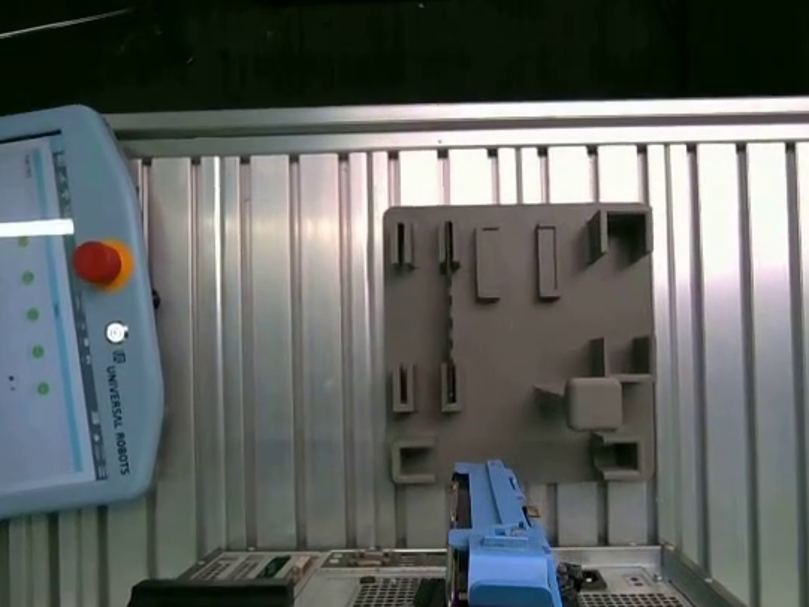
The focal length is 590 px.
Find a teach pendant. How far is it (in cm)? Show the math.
Location: (50, 308)
Edge pixels: (73, 106), (73, 507)
Span in pixels = 507 - 106 = 401 px
True span ≈ 29.3 cm
Depth = focal length * true span / span in pixels = 590 * 29.3 / 401 = 43.1 cm
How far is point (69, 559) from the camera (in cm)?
46.5
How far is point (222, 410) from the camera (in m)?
0.47
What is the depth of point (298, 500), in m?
0.46
